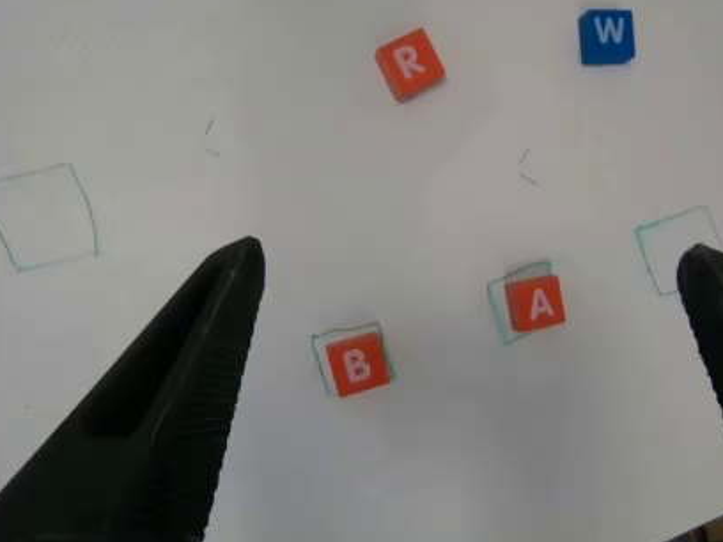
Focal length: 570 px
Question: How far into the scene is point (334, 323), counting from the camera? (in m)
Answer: It's about 0.335 m away.

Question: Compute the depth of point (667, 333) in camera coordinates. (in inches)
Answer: Maybe 14.1 in.

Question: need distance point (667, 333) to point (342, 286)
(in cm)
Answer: The distance is about 21.7 cm.

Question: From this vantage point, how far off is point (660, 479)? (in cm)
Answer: It's about 35.9 cm away.

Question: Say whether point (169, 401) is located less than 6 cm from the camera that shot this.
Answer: No

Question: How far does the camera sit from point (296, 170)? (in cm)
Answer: Roughly 33.2 cm from the viewpoint.

